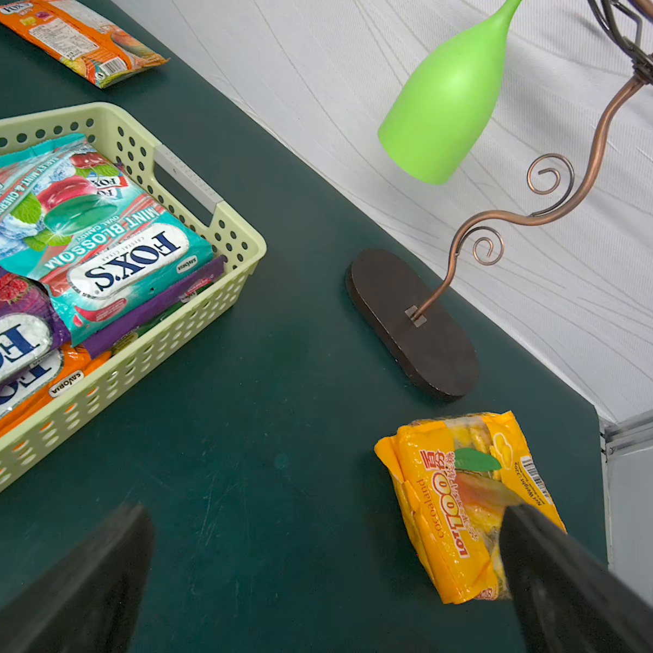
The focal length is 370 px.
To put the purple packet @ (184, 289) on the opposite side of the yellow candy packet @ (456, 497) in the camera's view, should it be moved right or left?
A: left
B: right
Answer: B
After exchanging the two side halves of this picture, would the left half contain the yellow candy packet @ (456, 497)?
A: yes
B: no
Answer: A
